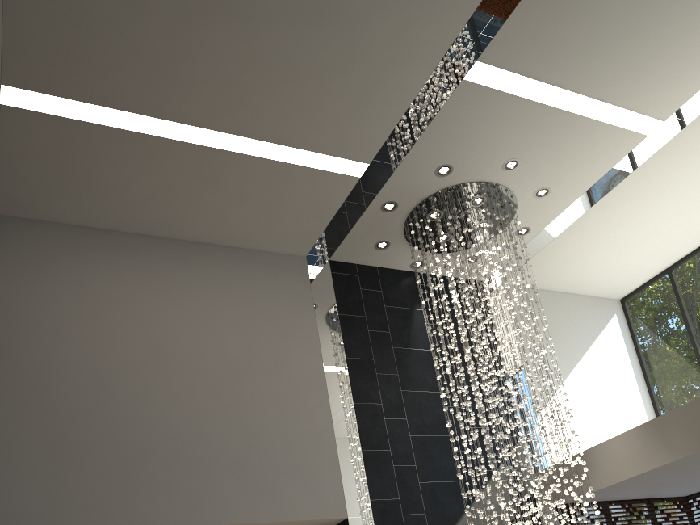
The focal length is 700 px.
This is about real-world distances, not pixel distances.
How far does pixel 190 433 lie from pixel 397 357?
2733 millimetres

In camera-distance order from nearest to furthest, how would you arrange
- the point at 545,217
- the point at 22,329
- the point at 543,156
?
1. the point at 22,329
2. the point at 543,156
3. the point at 545,217

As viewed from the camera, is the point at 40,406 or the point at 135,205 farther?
the point at 135,205

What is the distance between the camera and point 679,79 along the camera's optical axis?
6996mm

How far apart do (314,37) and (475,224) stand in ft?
9.38

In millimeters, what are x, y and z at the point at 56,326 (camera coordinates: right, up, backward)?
(-2743, -597, -6604)

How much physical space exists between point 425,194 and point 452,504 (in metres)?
3.39

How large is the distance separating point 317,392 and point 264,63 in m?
3.23

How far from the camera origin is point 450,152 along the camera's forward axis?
732 centimetres

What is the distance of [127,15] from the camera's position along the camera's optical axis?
218 inches

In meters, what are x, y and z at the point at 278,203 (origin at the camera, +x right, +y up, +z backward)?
(-0.73, 0.57, -7.55)

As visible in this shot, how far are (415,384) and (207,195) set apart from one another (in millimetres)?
3099

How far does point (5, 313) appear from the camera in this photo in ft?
21.2

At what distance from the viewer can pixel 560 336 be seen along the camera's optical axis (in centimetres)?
974

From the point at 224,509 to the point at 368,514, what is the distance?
1.55 meters

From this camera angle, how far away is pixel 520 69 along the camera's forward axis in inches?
259

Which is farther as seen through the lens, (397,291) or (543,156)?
(397,291)

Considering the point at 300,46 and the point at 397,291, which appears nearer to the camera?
the point at 300,46

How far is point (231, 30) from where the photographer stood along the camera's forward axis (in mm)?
5777

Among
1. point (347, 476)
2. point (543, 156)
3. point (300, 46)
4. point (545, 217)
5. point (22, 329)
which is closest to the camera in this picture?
point (300, 46)

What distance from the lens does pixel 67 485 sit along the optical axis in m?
5.81

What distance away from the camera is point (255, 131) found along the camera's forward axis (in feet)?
21.8

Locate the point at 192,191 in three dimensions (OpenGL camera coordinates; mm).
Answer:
(-1529, 657, -7173)
